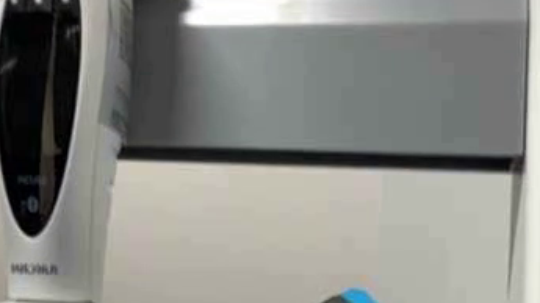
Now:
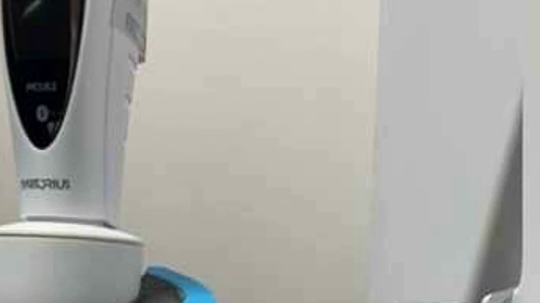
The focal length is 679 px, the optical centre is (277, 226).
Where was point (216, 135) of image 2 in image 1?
[220, 254]
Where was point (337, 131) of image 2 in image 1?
[347, 257]
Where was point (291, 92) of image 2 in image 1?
[300, 214]
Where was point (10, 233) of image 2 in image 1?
moved
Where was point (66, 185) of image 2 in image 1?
moved
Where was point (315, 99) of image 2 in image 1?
[325, 221]
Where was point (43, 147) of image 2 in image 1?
moved
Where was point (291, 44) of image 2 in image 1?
hidden
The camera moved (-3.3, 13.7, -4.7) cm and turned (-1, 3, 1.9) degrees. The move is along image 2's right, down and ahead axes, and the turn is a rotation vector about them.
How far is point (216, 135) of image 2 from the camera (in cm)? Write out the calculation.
Same point in image 1: (220, 254)
Lens distortion: small
Without the rotation = (220, 254) rotated by (1, -3, -1.9) degrees = (185, 245)
Parallax in y = 245 − 135 = 110 px
Pixels from centre = 245 − 226 = 19 px
Depth = (focal length × move down − pixels from centre × move ahead) / parallax = (679 × 13.7 − 19 × (-4.7)) / 110 = (9302.3 − (-89.3)) / 110 = 9391.6 / 110 = 85.4 cm
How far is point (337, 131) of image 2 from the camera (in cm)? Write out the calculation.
Same point in image 1: (347, 257)
Lens distortion: small
Without the rotation = (347, 257) rotated by (1, -3, -1.9) degrees = (312, 243)
Parallax in y = 243 − 131 = 112 px
Pixels from centre = 243 − 226 = 17 px
Depth = (focal length × move down − pixels from centre × move ahead) / parallax = (679 × 13.7 − 17 × (-4.7)) / 112 = (9302.3 − (-79.9)) / 112 = 9382.2 / 112 = 83.8 cm
